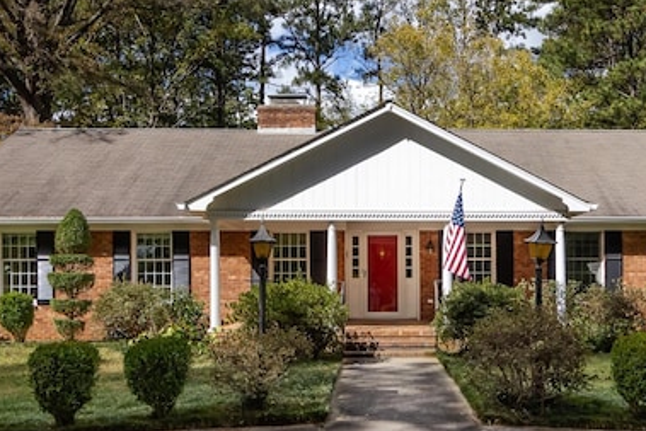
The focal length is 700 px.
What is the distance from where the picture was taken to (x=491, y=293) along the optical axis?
13198 mm

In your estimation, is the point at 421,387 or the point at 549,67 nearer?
the point at 421,387

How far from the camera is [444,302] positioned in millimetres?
13609

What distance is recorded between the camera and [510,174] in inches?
560

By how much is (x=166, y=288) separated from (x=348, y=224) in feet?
14.1

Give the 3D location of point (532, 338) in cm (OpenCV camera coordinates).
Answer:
(247, 144, 815)

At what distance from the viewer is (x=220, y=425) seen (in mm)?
8357

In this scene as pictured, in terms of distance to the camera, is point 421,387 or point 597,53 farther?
point 597,53

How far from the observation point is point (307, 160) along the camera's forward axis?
14516mm

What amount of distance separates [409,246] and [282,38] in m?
20.0

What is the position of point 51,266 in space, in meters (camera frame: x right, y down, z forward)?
(-5.89, 1.11, 15.74)

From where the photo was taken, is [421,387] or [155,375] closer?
[155,375]

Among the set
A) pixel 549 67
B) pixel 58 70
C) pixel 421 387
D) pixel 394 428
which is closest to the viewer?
pixel 394 428

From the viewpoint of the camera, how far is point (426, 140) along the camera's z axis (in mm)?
14529

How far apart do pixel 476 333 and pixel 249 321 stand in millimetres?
5746

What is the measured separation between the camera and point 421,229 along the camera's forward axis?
1594 centimetres

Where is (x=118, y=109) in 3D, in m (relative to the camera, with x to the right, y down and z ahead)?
(-8.50, -4.42, 29.94)

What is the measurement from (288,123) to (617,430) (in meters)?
13.9

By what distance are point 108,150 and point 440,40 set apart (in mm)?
13140

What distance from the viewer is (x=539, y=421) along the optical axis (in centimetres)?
812

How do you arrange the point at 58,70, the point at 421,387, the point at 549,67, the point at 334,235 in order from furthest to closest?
the point at 549,67, the point at 58,70, the point at 334,235, the point at 421,387

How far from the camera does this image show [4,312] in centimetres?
1548

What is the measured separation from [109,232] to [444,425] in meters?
10.2
